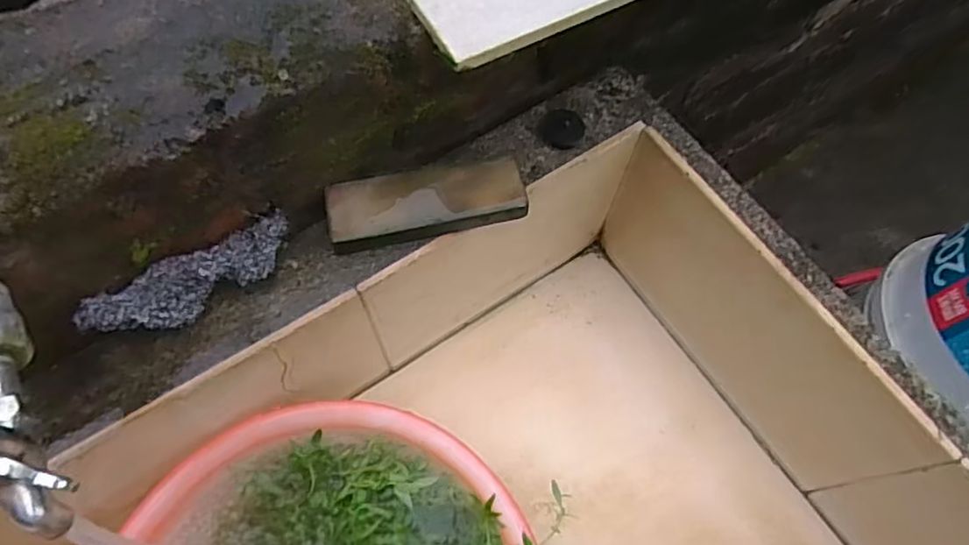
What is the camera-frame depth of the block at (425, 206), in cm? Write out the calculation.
Edges: (326, 220), (522, 181)
Real size parallel to the image plane ≈ 15.2 cm
Size in pixels = √((522 - 326)² + (220 - 181)²) = 200 px
Focal length ≈ 620 px
Depth = focal length × real size / size in pixels = 620 × 15.2 / 200 = 47.1 cm
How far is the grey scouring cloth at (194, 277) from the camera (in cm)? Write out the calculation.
Edges: (77, 328), (289, 227)
Real size parallel to the image plane ≈ 16.3 cm
Size in pixels = √((289 - 77)² + (328 - 227)²) = 235 px
Depth = focal length × real size / size in pixels = 620 × 16.3 / 235 = 43.0 cm
